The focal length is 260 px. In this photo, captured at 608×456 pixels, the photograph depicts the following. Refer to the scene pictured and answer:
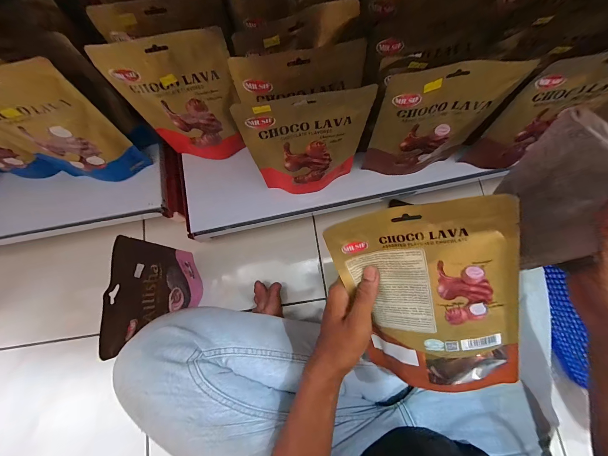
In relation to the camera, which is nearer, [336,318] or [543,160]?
[543,160]

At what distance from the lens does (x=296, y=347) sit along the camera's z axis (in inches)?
15.01

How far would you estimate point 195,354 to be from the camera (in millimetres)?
313

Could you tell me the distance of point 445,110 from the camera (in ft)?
1.17

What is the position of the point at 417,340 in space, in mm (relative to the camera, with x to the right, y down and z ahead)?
(129, 128, 294)

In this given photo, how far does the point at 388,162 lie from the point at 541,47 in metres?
0.24

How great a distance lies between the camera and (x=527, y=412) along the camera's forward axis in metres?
0.36

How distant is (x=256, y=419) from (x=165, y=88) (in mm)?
468

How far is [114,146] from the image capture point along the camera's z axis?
45.9cm

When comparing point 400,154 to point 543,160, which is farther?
point 400,154

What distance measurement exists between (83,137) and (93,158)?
0.05 metres

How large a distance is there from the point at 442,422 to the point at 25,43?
803mm

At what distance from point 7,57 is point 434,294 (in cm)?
65.7

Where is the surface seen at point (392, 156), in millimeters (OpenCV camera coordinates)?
(155, -126, 454)

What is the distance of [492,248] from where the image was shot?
0.24 meters

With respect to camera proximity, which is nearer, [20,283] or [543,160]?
[543,160]

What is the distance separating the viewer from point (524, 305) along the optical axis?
39.2 cm

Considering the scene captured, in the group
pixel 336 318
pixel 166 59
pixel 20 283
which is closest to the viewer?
pixel 336 318

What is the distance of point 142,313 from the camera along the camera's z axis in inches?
16.21

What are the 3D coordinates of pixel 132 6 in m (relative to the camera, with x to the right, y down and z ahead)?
(-0.223, -0.289, 0.336)

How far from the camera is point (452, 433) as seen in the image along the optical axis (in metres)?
0.37

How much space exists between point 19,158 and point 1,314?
477 mm

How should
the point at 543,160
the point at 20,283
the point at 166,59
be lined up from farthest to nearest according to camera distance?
1. the point at 20,283
2. the point at 166,59
3. the point at 543,160
